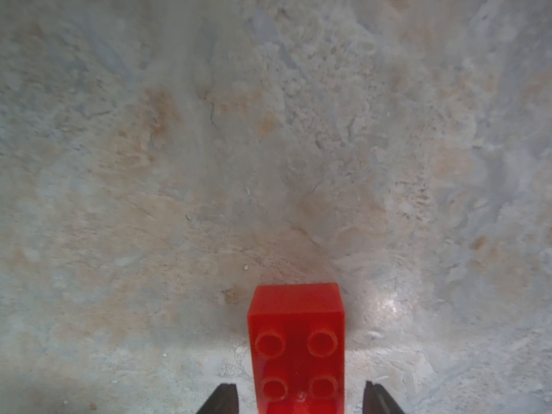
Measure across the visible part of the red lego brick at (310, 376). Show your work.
True size ≈ 3.0 cm
Edge pixels: (254, 376), (344, 376)
Size in the image = 344 − 254 = 90 px
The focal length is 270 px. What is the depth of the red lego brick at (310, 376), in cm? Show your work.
Distance from the camera = focal length × true size / size in the image = 270 × 3.0 / 90 = 9.0 cm
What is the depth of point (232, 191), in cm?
8.8
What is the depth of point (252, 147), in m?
0.084
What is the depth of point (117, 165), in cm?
8.5
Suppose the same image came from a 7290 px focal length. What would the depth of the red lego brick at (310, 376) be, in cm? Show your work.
Distance from the camera = focal length × true size / size in the image = 7290 × 3.0 / 90 = 243.0 cm
